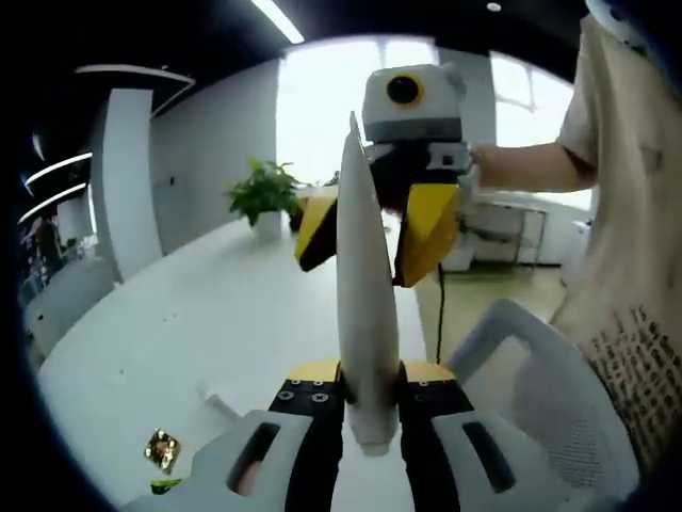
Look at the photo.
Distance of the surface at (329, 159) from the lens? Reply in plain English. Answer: The depth is 2147 mm.
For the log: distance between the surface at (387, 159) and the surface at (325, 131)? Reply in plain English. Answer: I'd say 2307 mm.
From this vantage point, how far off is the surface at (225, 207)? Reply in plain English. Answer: Depth: 2298 mm.
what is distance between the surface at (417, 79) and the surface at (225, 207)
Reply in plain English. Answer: Around 2808 mm.
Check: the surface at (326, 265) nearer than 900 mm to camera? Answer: yes
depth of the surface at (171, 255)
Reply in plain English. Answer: The camera is 823 mm from the surface at (171, 255).
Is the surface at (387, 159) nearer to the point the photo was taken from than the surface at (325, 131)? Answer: yes
